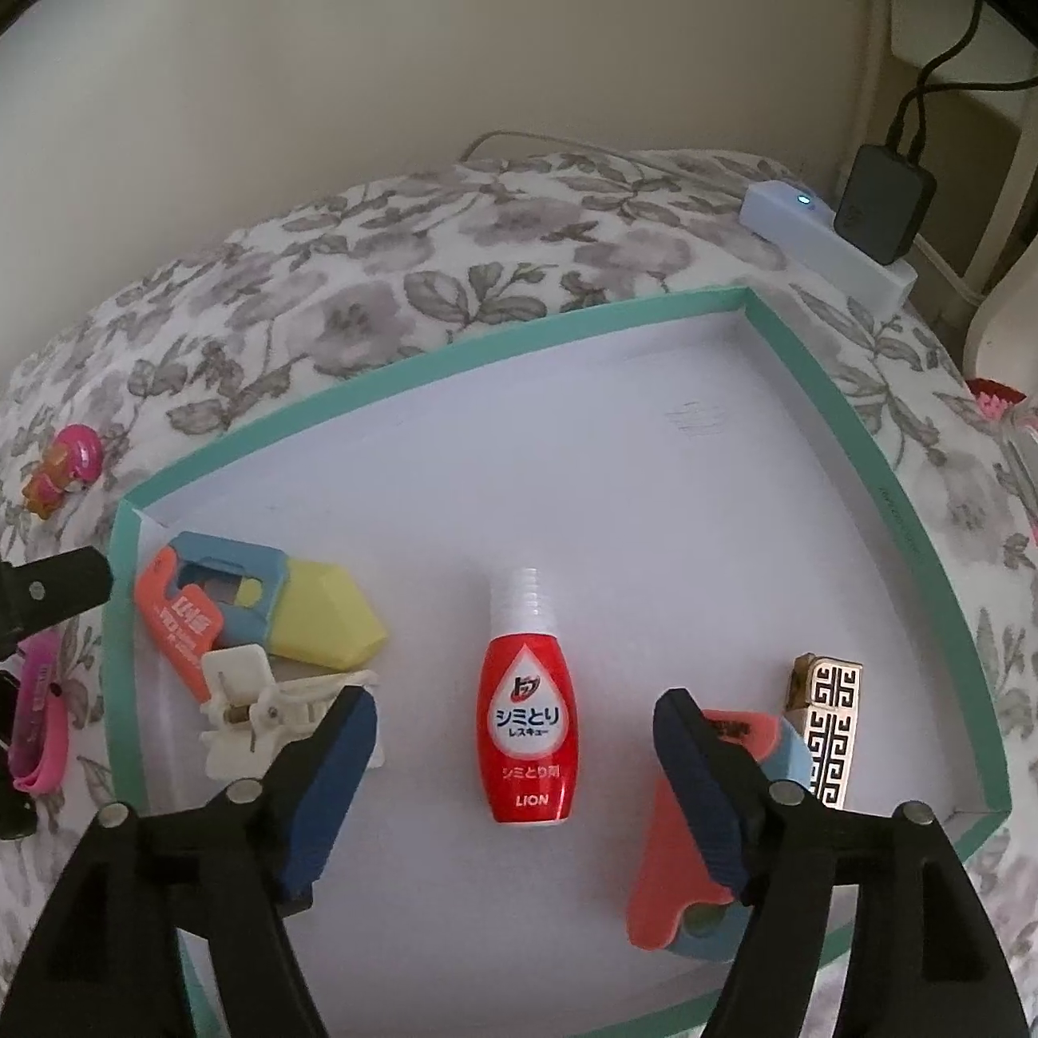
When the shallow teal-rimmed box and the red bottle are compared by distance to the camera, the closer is the red bottle.
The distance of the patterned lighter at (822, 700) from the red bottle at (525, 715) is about three inches.
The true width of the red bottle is one inch.
